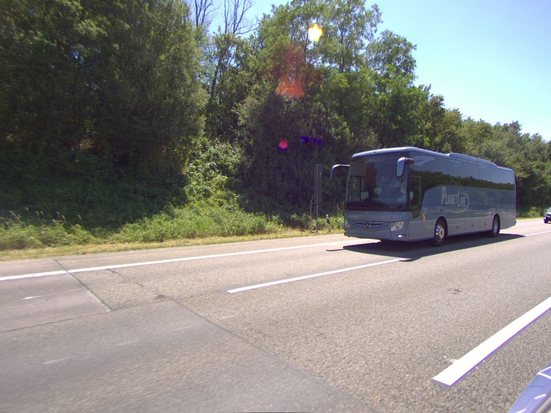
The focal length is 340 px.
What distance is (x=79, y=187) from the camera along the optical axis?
1565 cm

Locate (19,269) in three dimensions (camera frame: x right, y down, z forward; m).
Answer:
(-5.81, 1.37, 7.75)

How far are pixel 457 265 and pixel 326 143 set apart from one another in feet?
59.0

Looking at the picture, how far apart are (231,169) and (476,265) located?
1721 cm

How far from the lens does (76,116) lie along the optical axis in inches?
655

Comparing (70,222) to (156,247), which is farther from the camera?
(70,222)

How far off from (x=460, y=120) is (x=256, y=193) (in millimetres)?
33425

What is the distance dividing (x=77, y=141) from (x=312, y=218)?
13.5 metres

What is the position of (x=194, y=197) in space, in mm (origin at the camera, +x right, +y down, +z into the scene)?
(-4454, -491, 18743)

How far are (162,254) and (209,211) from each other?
27.2 feet

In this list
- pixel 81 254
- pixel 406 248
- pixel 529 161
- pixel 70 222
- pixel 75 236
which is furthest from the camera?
pixel 529 161

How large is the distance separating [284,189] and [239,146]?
6.27 meters

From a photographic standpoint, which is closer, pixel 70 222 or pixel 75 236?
pixel 75 236

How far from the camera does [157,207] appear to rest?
1664cm

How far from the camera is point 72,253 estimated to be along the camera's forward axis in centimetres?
1036

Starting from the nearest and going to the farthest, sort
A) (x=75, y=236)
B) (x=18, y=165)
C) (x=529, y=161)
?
(x=75, y=236)
(x=18, y=165)
(x=529, y=161)

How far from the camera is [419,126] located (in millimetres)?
38831

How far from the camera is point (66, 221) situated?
13849mm

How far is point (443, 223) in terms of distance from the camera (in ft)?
41.3

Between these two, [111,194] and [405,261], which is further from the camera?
[111,194]

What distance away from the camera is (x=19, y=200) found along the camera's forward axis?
13784 millimetres

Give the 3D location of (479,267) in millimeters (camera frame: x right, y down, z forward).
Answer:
(4822, 1381, 8132)

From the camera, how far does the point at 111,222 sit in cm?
1484
